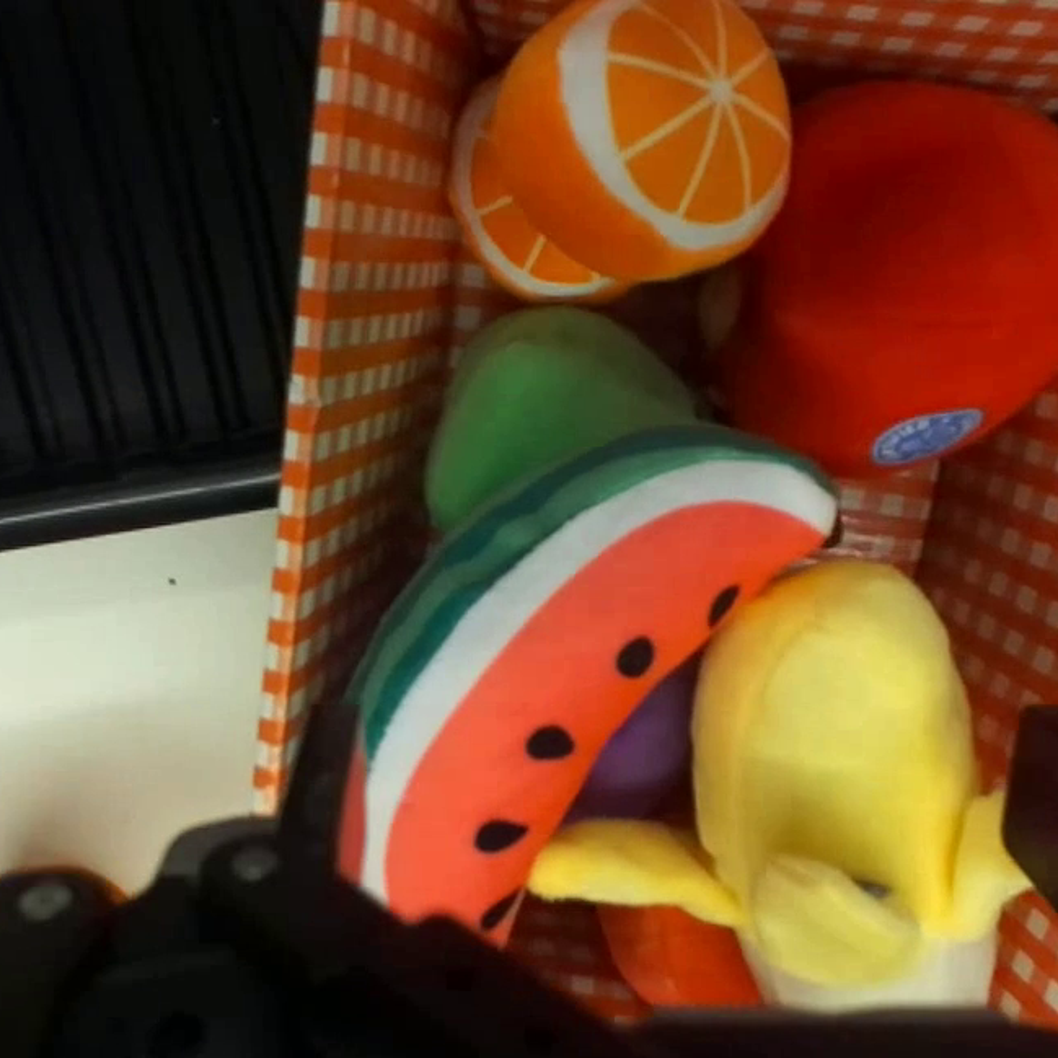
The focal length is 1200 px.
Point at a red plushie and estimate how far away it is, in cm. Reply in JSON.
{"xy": [926, 271], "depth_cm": 22.0}
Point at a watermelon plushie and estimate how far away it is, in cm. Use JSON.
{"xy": [586, 581], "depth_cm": 21.5}
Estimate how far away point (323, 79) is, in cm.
20.7
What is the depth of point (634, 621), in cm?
22.0
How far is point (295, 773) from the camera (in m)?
0.134
